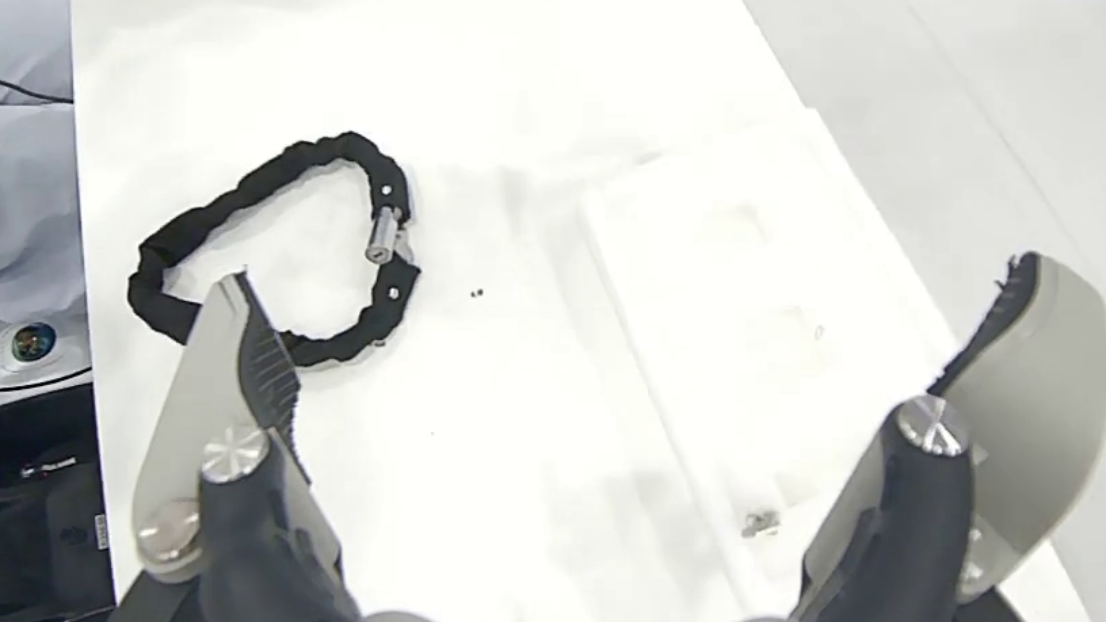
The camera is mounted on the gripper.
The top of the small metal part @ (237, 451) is 382 millimetres above the table.
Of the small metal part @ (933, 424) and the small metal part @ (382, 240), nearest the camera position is the small metal part @ (933, 424).
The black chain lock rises 38 millimetres from the table.
